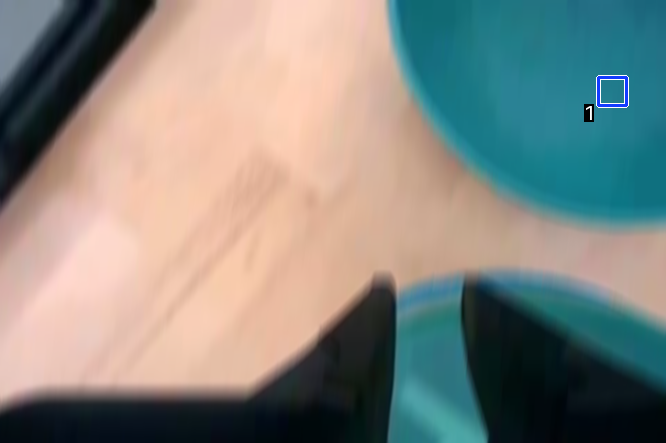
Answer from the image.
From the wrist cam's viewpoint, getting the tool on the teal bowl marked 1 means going up.
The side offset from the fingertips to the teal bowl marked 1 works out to 8.5 centimeters to the right.
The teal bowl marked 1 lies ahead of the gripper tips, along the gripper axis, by 10.5 centimeters.
